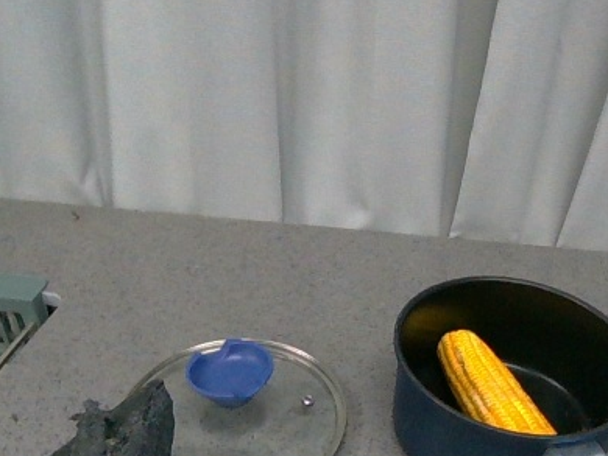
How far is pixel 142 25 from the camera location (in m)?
0.668

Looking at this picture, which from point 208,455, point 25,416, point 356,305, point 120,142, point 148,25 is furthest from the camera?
point 120,142

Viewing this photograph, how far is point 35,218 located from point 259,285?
0.300 metres

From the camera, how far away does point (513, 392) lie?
16.13 inches

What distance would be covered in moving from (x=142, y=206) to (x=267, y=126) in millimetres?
191

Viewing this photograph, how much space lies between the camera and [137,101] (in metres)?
0.710

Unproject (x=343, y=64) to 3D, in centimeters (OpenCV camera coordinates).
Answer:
(4.2, -16.6, 65.5)

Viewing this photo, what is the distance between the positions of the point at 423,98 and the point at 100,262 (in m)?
0.376

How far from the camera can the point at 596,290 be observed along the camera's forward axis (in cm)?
62.7

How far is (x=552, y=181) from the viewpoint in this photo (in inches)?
26.59

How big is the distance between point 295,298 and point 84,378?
8.03 inches

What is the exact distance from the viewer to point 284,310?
23.53 inches

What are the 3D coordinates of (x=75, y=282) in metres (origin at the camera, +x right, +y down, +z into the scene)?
(-0.226, 0.056, 0.643)

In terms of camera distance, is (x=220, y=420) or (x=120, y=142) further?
(x=120, y=142)

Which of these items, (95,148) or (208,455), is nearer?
(208,455)

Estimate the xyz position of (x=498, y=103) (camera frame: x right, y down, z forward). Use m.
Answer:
(0.194, -0.124, 0.619)

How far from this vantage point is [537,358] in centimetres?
49.5

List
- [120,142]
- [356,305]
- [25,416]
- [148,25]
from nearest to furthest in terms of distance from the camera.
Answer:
1. [25,416]
2. [356,305]
3. [148,25]
4. [120,142]

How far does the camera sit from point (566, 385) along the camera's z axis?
0.475 meters

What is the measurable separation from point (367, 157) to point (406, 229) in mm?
99

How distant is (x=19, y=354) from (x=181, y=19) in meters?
0.354

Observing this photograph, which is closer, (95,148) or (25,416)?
(25,416)

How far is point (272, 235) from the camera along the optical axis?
72.2 centimetres
